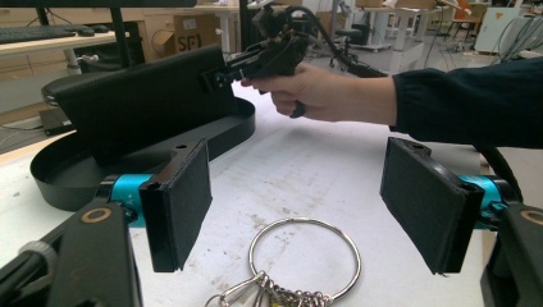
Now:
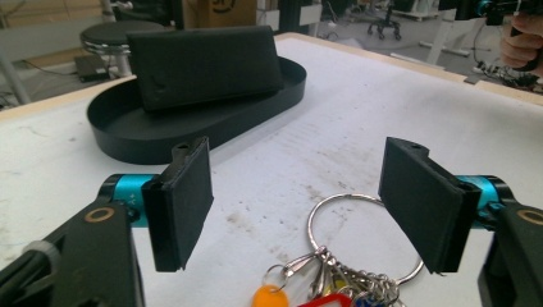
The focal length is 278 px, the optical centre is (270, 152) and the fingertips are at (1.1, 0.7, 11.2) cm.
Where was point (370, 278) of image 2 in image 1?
[305, 297]
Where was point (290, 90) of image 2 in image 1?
[242, 123]
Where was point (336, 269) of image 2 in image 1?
[272, 292]
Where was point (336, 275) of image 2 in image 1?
[272, 298]
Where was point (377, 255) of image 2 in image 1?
[315, 274]
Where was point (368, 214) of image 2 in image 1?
[309, 235]
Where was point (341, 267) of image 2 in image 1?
[278, 290]
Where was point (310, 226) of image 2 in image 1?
[252, 253]
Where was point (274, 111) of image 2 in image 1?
[226, 146]
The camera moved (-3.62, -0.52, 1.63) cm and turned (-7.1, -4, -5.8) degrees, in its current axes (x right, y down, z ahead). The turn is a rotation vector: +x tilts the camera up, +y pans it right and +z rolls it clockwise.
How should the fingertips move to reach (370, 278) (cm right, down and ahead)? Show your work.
In image 1: (305, 297)
Lens distortion: small
With the camera's turn undone = (305, 297) rotated by (7.1, 4, 5.8) degrees = (310, 260)
Disparity in x = 310 - 370 = -60 px
Pixels from centre = 310 - 270 = 40 px
Depth = (focal length × move right - pixels from centre × move ahead) / disparity = (278 × (-3.62) - 40 × 1.63) / (-60) = (-1006.36 - 65.2) / (-60) = -1071.56 / (-60) = 17.9 cm
Right of the camera = (x - centre x) × depth / focal length = (370 - 270) × 17.9 / 278 = 6.4 cm
Down from the camera = (y - centre y) × depth / focal length = (278 - 152) × 17.9 / 278 = 8.1 cm
Offset = (right, down, depth) - fingertips = (6.4, 8.1, 17.9) - (1.1, 0.7, 11.2) = (5.3, 7.4, 6.7) cm
If I closed now, would that point be between the fingertips? no
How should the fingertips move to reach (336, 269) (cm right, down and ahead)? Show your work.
In image 1: (272, 292)
Lens distortion: small
With the camera's turn undone = (272, 292) rotated by (7.1, 4, 5.8) degrees = (279, 252)
Disparity in x = 279 - 336 = -57 px
Pixels from centre = 279 - 270 = 9 px
Depth = (focal length × move right - pixels from centre × move ahead) / disparity = (278 × (-3.62) - 9 × 1.63) / (-57) = (-1006.36 - 14.67) / (-57) = -1021.03 / (-57) = 17.9 cm
Right of the camera = (x - centre x) × depth / focal length = (336 - 270) × 17.9 / 278 = 4.2 cm
Down from the camera = (y - centre y) × depth / focal length = (269 - 152) × 17.9 / 278 = 7.5 cm
Offset = (right, down, depth) - fingertips = (4.2, 7.5, 17.9) - (1.1, 0.7, 11.2) = (3.1, 6.8, 6.7) cm
If I closed now, would that point be between the fingertips? no
